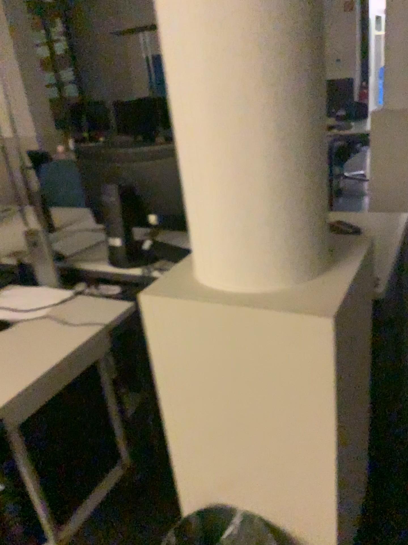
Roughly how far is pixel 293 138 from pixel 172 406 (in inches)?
29.3

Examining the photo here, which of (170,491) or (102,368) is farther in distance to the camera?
(170,491)

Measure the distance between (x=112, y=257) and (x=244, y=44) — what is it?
1.30 metres

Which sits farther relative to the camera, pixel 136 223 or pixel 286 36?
pixel 136 223

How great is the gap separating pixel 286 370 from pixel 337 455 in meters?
0.28

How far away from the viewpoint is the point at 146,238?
1.91 metres

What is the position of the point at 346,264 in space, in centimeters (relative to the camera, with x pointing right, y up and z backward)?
(35, 1, -111)

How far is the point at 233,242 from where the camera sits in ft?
3.30

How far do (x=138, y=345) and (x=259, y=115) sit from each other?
1386 mm

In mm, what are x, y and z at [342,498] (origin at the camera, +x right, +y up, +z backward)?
(386, -642, -1272)

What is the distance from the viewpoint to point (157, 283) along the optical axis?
1.17 m

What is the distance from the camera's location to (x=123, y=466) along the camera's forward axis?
164cm

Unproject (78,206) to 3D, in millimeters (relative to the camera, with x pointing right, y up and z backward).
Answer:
(-786, 379, -2893)

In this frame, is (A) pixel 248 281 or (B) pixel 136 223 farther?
(B) pixel 136 223

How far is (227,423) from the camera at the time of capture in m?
1.16

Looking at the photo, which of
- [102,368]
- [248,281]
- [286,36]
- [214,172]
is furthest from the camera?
[102,368]

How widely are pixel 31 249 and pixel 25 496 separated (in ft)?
4.15

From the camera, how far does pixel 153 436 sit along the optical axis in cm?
197

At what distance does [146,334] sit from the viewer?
1170 mm

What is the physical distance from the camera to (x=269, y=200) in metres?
0.96

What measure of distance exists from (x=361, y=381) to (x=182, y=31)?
1043mm

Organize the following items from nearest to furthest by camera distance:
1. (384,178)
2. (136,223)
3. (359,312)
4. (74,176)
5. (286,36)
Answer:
(286,36) → (359,312) → (136,223) → (74,176) → (384,178)

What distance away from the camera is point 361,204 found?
3.93m
